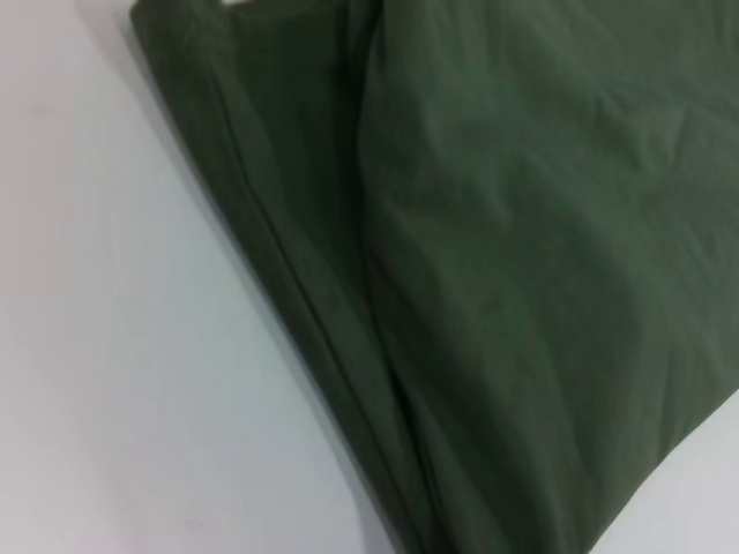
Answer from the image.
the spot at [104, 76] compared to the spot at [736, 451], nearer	spot at [104, 76]
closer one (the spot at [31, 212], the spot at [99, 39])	spot at [31, 212]
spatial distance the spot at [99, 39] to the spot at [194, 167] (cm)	5
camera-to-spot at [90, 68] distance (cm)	20
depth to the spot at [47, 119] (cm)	19
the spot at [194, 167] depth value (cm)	21
